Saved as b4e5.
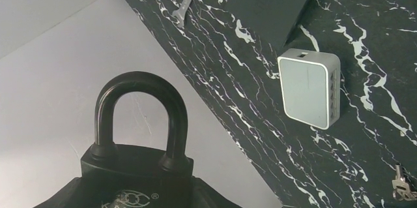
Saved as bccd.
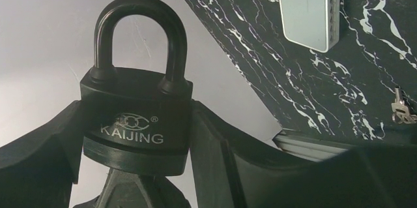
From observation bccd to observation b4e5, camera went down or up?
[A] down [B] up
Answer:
[B]
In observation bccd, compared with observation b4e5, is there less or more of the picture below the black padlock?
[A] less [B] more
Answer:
[B]
